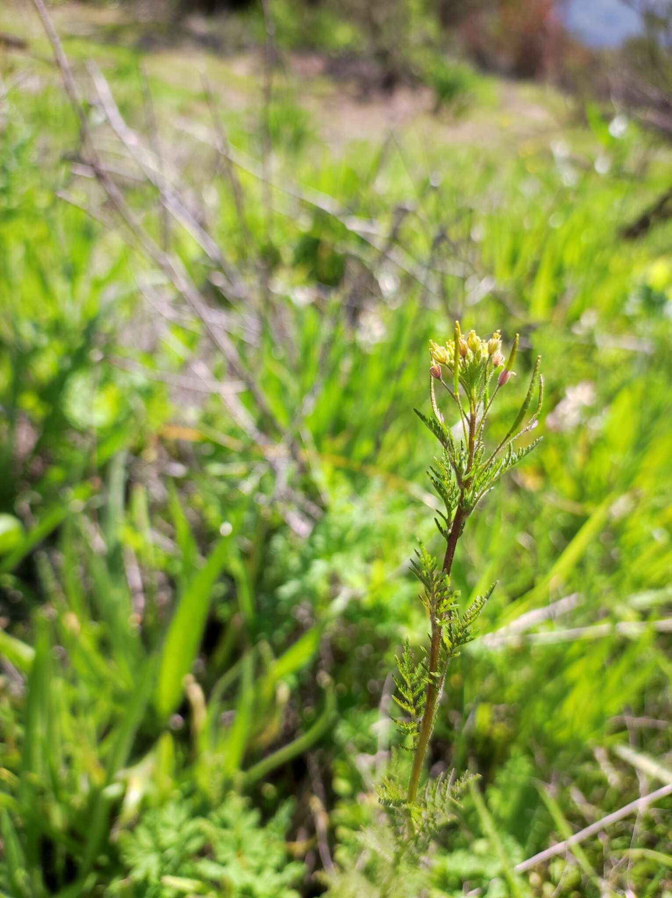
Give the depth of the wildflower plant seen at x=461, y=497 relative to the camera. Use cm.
about 16.6 cm

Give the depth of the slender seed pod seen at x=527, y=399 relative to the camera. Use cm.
about 14.6 cm

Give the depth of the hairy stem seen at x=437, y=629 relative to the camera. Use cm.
about 17.4 cm

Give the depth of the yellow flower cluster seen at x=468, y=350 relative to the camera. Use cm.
about 16.3 cm

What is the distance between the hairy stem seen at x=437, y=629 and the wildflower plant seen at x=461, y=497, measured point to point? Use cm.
about 3.2 cm

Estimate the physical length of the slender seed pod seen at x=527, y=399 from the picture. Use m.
about 0.017 m

